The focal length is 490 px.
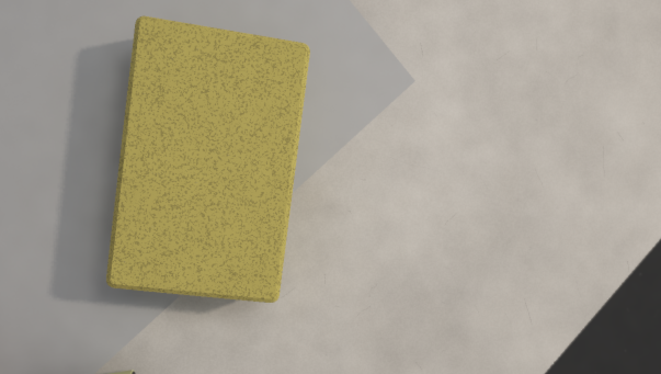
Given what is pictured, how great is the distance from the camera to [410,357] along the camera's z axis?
0.769 feet

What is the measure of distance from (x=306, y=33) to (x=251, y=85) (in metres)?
0.05

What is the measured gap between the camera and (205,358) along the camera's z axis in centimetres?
21.1

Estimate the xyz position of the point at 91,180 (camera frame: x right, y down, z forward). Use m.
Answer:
(-0.102, -0.003, 0.199)

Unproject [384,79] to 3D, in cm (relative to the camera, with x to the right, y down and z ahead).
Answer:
(2.4, -4.9, 23.0)

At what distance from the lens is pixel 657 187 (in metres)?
0.27

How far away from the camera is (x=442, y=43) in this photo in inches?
9.37

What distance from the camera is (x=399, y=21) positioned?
0.23 meters

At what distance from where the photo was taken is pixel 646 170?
26.4 cm

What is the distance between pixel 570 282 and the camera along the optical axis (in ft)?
0.83

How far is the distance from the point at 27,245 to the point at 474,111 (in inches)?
8.25

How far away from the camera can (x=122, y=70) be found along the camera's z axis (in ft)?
0.66

